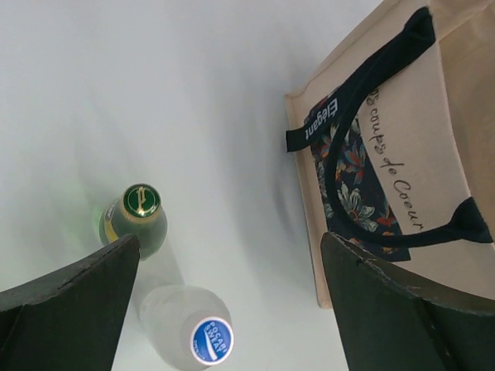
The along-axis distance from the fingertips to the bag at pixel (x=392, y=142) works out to 163 mm.
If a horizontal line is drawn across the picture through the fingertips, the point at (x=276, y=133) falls above it.
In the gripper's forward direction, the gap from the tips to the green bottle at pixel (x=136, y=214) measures 56 mm.
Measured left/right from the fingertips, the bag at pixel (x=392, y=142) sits 159 mm to the right.
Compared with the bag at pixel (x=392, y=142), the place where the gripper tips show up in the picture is lower.
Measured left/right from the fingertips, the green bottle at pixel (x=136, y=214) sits 65 mm to the left.
